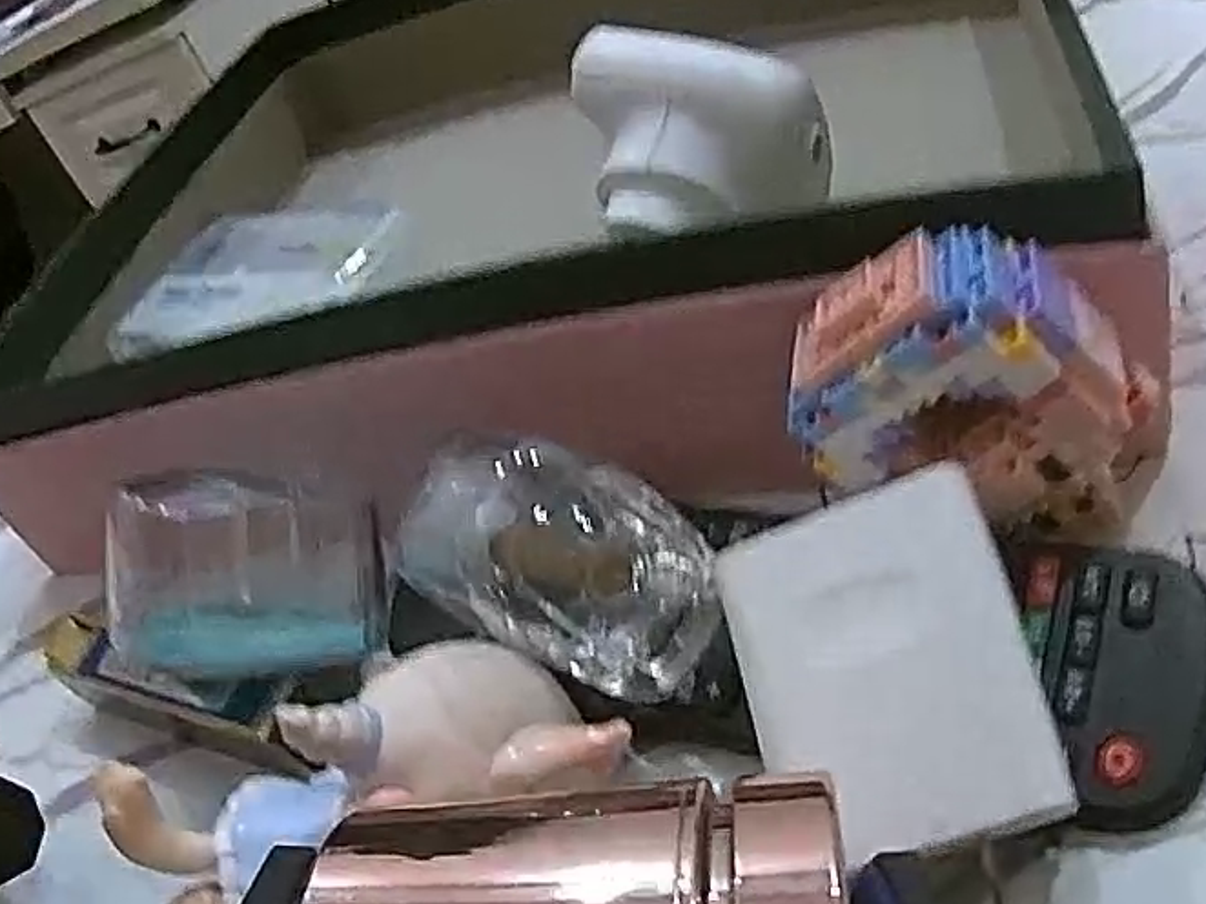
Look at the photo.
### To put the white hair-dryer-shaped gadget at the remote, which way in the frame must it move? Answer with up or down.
Down

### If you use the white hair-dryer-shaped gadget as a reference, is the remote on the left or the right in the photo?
Right

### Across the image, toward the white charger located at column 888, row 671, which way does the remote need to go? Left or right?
Left

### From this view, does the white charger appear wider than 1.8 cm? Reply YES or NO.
YES

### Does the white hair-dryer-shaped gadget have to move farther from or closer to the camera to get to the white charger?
Closer

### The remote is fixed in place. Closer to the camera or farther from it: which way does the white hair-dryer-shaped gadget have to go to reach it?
Closer

